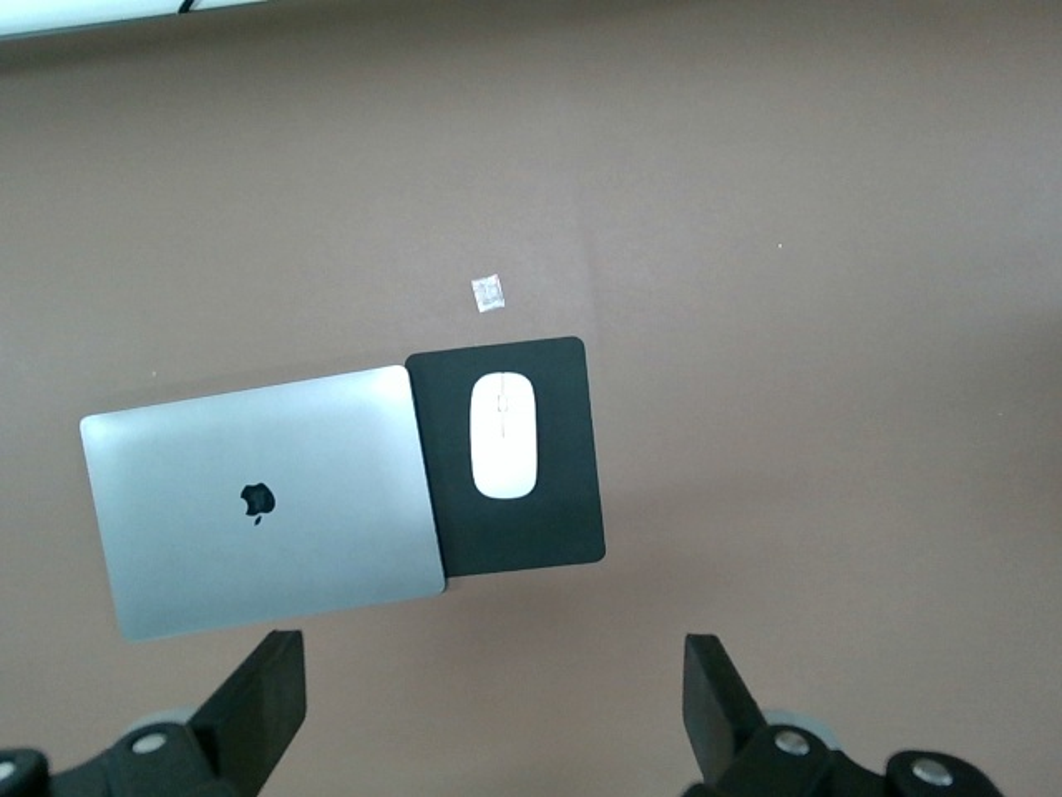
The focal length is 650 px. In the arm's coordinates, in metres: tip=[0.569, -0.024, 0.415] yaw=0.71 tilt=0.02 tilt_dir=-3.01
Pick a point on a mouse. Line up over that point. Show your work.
Mouse: at (503, 422)
Spot straight below the gripper: (535, 440)
Offset right in the picture ≈ -0.028 m
Offset up in the picture ≈ 0.017 m
Picture right, in the arm's axes = (cos(yaw), sin(yaw)) = (cos(0.71), sin(0.71)) = (0.758, 0.652)
Picture up, in the arm's axes = (-sin(yaw), cos(yaw)) = (-0.652, 0.758)
Move = offset right × picture right + offset up × picture up = -0.028 × (0.758, 0.652) + 0.017 × (-0.652, 0.758) = (-0.032, -0.005) m
Target = tip + move = (0.569, -0.024) + (-0.032, -0.005) = (0.537, -0.029) m
Distance to move = √((-0.032)² + (-0.005)²) = 0.032 m
Lined up before the move (within 0.02 m)? 0.032 ≥ 0.02, so no
